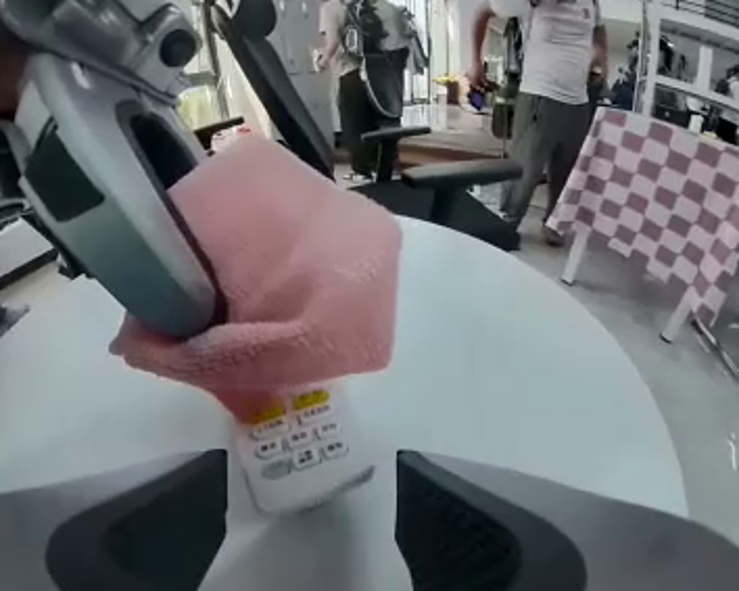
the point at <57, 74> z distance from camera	65 millimetres
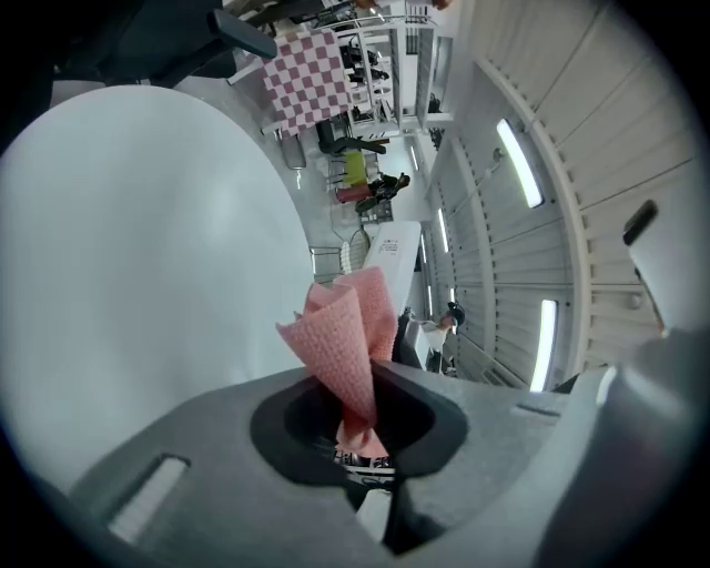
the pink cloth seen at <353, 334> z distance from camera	71 millimetres
